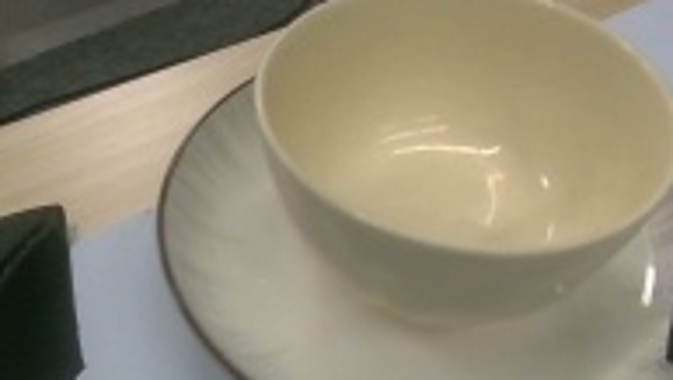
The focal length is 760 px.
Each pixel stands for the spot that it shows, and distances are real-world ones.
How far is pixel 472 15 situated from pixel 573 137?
53mm

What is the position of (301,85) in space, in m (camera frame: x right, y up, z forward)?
(-0.011, 0.034, 0.243)

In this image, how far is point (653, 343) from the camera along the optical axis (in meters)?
0.232

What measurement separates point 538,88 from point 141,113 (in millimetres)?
184

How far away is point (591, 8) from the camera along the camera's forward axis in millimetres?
428

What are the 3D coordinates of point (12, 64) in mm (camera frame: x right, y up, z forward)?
(-613, 237, 1391)

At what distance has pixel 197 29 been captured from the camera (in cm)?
148.9

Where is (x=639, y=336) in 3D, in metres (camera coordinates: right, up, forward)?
(0.093, -0.045, 0.238)

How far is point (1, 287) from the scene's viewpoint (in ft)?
0.244

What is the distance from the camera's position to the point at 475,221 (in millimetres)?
274

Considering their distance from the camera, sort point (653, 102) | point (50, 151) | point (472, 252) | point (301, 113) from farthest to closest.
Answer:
point (50, 151)
point (301, 113)
point (653, 102)
point (472, 252)

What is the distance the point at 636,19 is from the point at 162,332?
28.1 cm

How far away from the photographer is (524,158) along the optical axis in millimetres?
280

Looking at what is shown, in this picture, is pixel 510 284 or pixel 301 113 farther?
pixel 301 113

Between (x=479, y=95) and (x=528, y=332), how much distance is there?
8.5cm

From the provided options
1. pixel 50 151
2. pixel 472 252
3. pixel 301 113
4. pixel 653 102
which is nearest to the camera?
pixel 472 252

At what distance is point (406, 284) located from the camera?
0.196 m

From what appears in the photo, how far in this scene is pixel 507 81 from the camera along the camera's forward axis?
0.861 feet

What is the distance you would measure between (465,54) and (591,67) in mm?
43

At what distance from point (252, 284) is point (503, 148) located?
0.353 feet

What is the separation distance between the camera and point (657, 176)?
8.04 inches

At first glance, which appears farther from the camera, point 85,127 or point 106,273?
point 85,127
